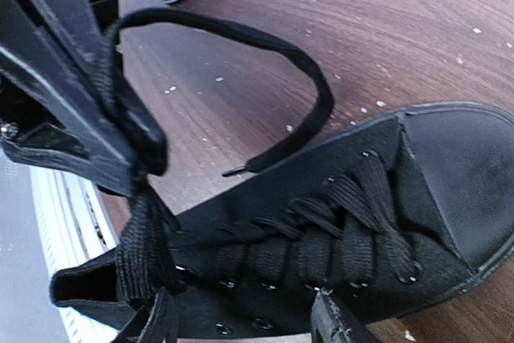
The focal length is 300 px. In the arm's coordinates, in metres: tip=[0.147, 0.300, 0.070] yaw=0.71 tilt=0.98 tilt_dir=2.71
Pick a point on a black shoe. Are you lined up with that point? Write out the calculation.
Black shoe: pixel (421, 175)
Spot straight below the gripper: (256, 300)
Gap right in the image ≈ 0.064 m
Gap up in the image ≈ 0.037 m
Image right, in the arm's axes = (cos(yaw), sin(yaw)) = (cos(0.71), sin(0.71)) = (0.758, 0.652)
Image up, in the arm's axes = (-sin(yaw), cos(yaw)) = (-0.652, 0.758)
Move = gap right · image right + gap up · image up = 0.064 · (0.758, 0.652) + 0.037 · (-0.652, 0.758) = (0.024, 0.070) m
Goal = tip + move = (0.147, 0.300) + (0.024, 0.070) = (0.171, 0.370) m
Length of the move = √(0.024² + 0.070²) = 0.074 m
Lined up (within 0.02 m)? 0.074 ≥ 0.02, so no
